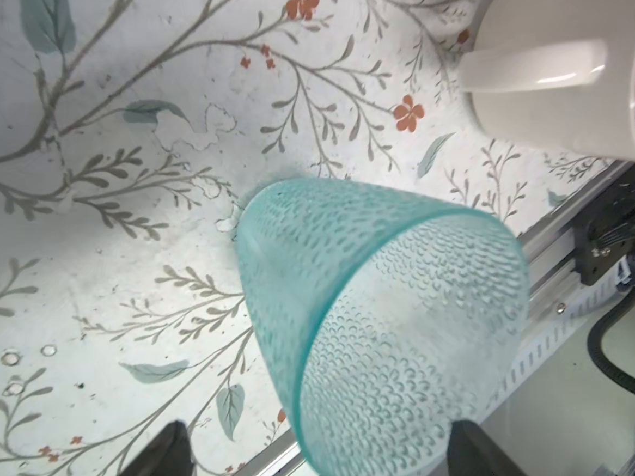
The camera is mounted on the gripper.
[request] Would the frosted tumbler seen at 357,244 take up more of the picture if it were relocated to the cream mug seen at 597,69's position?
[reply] no
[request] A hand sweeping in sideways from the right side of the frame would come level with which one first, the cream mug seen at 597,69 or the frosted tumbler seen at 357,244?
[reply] the cream mug
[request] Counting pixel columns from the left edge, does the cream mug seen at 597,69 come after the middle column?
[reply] yes
